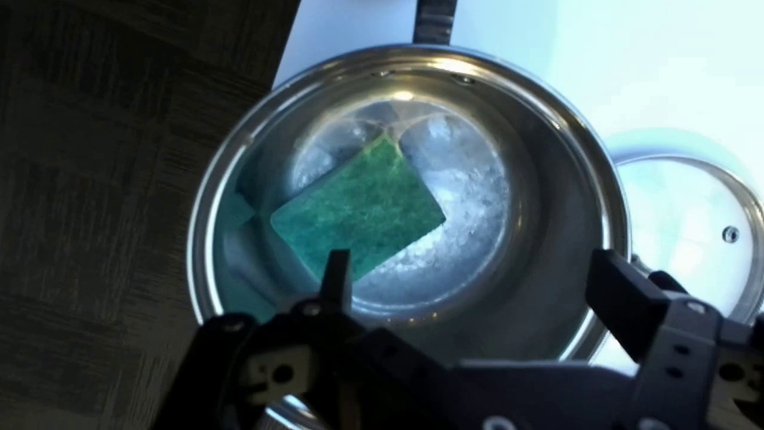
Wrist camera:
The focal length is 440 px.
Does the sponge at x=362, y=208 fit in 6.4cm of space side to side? no
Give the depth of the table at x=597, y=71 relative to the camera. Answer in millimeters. 252mm
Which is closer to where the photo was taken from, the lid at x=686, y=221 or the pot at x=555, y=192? the pot
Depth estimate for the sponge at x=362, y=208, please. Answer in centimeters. 25cm
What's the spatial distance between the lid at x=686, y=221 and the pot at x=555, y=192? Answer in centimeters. 12cm
